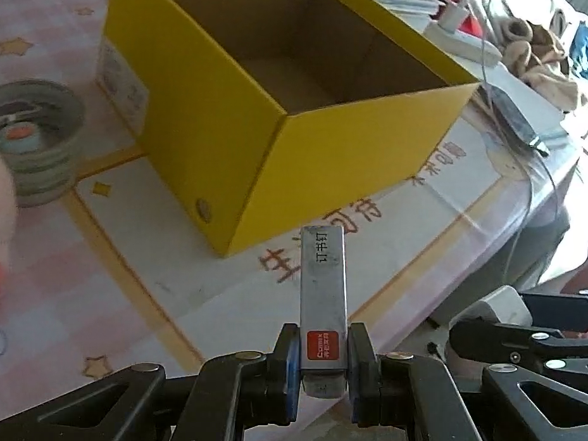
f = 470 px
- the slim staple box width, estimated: 15 millimetres
